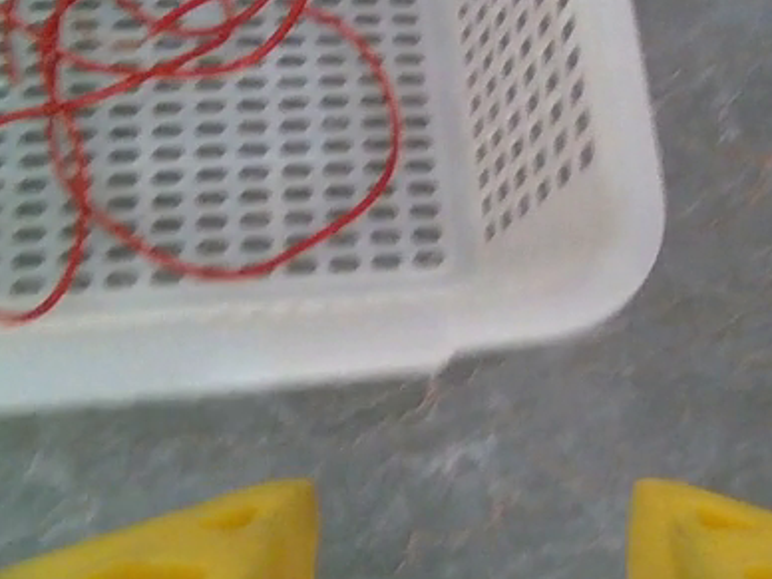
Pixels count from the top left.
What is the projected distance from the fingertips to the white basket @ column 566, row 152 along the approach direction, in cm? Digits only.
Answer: 15.3
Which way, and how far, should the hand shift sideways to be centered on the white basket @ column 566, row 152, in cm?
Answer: right: 2.7
